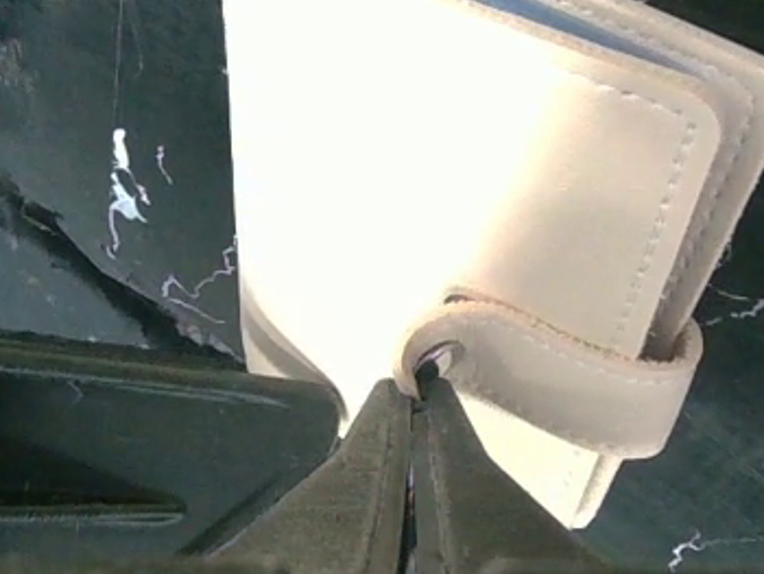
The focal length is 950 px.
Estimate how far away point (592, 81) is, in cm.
10.8
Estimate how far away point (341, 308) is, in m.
0.162
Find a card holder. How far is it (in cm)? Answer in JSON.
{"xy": [503, 136], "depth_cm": 12.0}
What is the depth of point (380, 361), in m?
0.163
